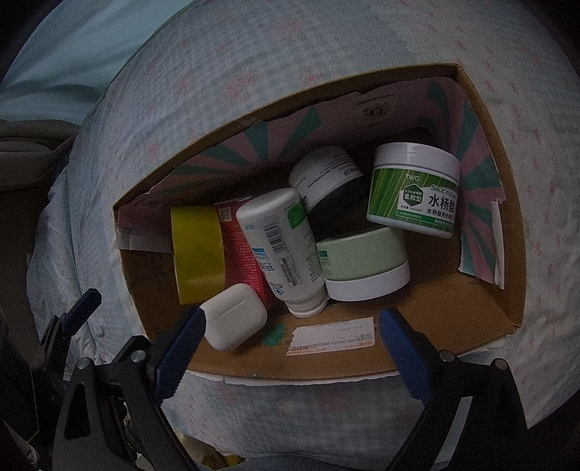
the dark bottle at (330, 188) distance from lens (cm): 14.7
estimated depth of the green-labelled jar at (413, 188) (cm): 11.6
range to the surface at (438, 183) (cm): 11.0
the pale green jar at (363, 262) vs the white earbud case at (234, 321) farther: white earbud case
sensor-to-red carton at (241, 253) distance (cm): 18.6
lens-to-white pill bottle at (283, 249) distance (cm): 15.1
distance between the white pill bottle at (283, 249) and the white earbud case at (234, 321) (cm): 7.2
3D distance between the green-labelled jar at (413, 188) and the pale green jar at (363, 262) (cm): 5.7
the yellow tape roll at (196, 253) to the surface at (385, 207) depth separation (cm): 3.4
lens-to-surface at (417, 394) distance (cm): 6.5
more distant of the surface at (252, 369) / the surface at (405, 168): surface at (252, 369)
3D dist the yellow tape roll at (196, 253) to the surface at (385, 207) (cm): 14.1
